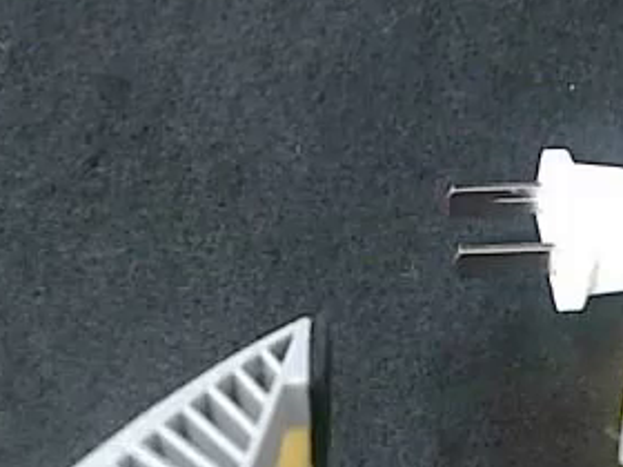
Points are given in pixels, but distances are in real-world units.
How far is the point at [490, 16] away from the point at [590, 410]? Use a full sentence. The straight-line distance between the point at [490, 16] and the point at [590, 410] is 7 centimeters.
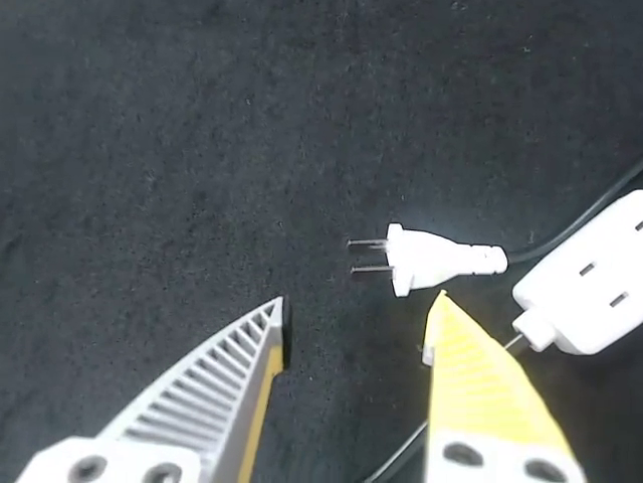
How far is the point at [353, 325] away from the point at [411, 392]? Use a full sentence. The straight-line distance between the point at [353, 325] and the point at [411, 392] is 3 centimeters.
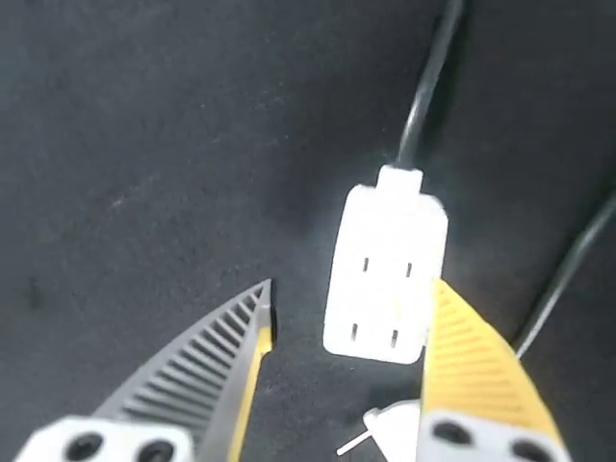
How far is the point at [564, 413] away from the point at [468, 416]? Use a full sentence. The straight-line distance between the point at [564, 413] and the point at [468, 416] is 11 centimeters.
